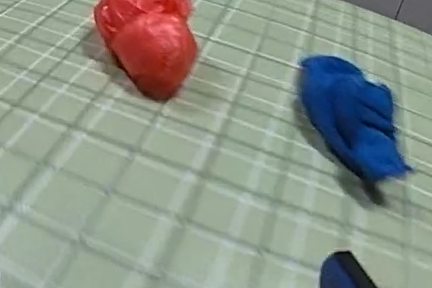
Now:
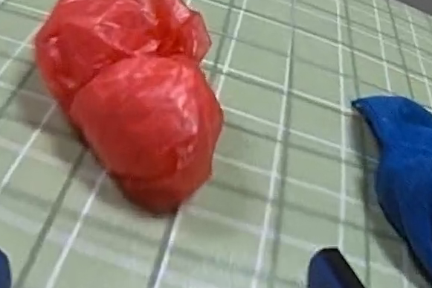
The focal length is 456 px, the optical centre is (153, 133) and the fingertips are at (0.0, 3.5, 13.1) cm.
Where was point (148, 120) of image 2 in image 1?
[152, 41]
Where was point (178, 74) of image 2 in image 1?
[170, 20]
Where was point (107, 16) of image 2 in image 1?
out of view
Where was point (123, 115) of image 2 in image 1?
[140, 38]
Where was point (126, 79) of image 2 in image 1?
[142, 23]
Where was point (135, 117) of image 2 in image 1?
[146, 39]
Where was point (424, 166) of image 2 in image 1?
[328, 81]
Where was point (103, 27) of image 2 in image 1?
out of view
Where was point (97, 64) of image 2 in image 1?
[128, 17]
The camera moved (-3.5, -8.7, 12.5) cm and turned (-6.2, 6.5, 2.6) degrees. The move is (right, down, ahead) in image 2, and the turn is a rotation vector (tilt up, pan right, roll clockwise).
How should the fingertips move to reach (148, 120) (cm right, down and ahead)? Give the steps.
Match in image 1: (152, 41)
Lens distortion: small
With the camera's turn undone = (152, 41) rotated by (6.2, -6.5, -2.6) degrees = (94, -11)
Shift in y = -11 − 120 = -131 px
Pixels from centre = -11 − 133 = -144 px
Depth = (focal length × move down − pixels from centre × move ahead) / shift = (456 × (-8.7) − (-144) × 12.5) / (-131) = (-3967.2 − (-1800)) / (-131) = -2167.2 / (-131) = 16.5 cm
Right of the camera = (x − centre x) × depth / focal length = (148 − 153) × 16.5 / 456 = -0.2 cm
Down from the camera = (y − centre y) × depth / focal length = (120 − 133) × 16.5 / 456 = -0.5 cm
From the fingertips = (right, down, depth) − fingertips = (-0.2, -0.5, 16.5) − (0.0, 3.5, 13.1) = (-0.2, -4.0, 3.4) cm
Between the fingers? no
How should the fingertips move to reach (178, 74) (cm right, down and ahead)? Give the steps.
Match in image 1: (170, 20)
Lens distortion: small
With the camera's turn undone = (170, 20) rotated by (6.2, -6.5, -2.6) degrees = (111, -34)
Shift in y = -34 − 74 = -108 px
Pixels from centre = -34 − 133 = -167 px
Depth = (focal length × move down − pixels from centre × move ahead) / shift = (456 × (-8.7) − (-167) × 12.5) / (-108) = (-3967.2 − (-2087.5)) / (-108) = -1879.7 / (-108) = 17.4 cm
Right of the camera = (x − centre x) × depth / focal length = (178 − 153) × 17.4 / 456 = 1.0 cm
Down from the camera = (y − centre y) × depth / focal length = (74 − 133) × 17.4 / 456 = -2.3 cm
From the fingertips = (right, down, depth) − fingertips = (1.0, -2.3, 17.4) − (0.0, 3.5, 13.1) = (1.0, -5.8, 4.3) cm
Between the fingers? no
